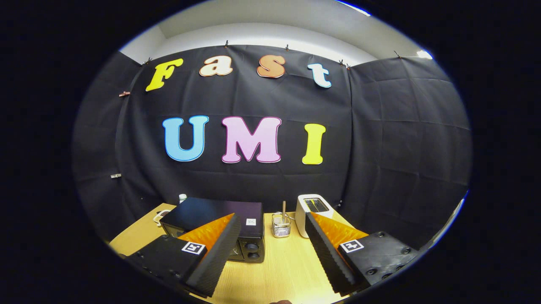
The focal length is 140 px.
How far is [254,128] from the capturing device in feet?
2.707

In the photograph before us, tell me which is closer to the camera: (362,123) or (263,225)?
(263,225)

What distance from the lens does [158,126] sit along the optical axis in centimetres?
65.5

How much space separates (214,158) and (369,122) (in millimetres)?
1141

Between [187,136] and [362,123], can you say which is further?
[362,123]

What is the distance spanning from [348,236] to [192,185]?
91.2 cm

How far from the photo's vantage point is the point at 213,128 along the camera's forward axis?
30.15 inches

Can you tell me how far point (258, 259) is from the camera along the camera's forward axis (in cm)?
31.3

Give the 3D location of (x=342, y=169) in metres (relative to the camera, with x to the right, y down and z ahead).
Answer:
(0.548, 0.113, 1.001)

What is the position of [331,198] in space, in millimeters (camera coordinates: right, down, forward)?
(470, 379, 1010)

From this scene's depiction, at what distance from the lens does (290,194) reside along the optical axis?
0.905 metres

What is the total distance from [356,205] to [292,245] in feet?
2.470

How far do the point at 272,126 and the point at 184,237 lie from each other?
83.1cm

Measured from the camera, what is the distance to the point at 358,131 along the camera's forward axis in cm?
94.3

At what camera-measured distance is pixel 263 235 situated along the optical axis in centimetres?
33.0

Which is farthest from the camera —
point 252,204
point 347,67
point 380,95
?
point 347,67

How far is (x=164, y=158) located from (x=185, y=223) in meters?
0.637

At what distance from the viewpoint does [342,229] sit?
0.300 feet

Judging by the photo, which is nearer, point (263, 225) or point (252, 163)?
point (263, 225)

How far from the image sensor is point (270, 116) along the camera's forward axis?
841 mm

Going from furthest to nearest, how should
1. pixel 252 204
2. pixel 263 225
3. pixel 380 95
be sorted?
1. pixel 380 95
2. pixel 252 204
3. pixel 263 225

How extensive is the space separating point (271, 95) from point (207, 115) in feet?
1.425

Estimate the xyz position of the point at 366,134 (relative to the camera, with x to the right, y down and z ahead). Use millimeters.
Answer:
(710, -207, 882)
